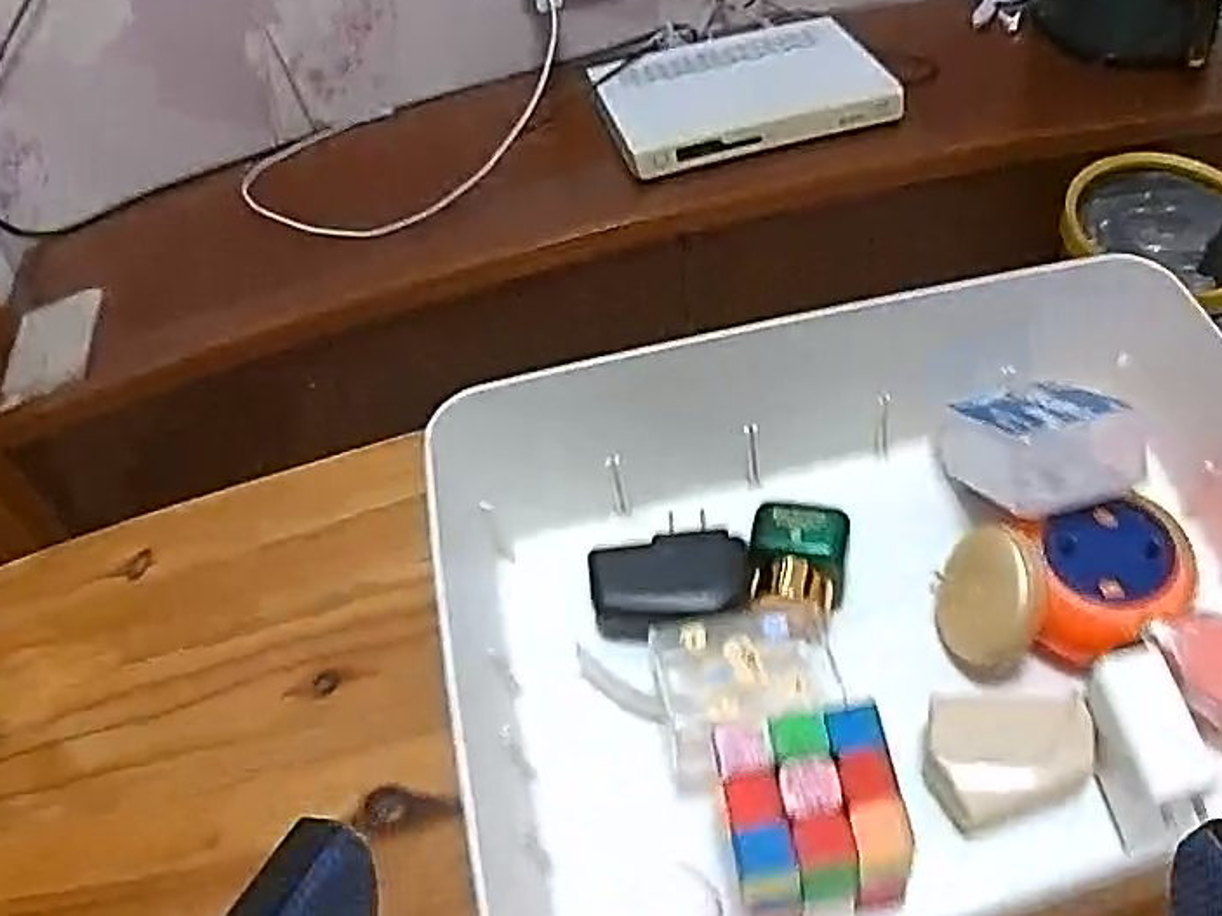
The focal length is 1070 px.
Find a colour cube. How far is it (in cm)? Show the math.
Location: (812, 807)
Edge pixels: (798, 714), (832, 911)
Size in pixels = sqrt((832 - 798)^2 + (911 - 714)^2) = 200 px
True size: about 6.4 cm
Distance = focal length * true size / size in pixels = 1070 * 6.4 / 200 = 34.2 cm
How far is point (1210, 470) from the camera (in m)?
0.41
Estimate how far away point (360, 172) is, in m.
1.17
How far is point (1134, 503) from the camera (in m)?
0.40
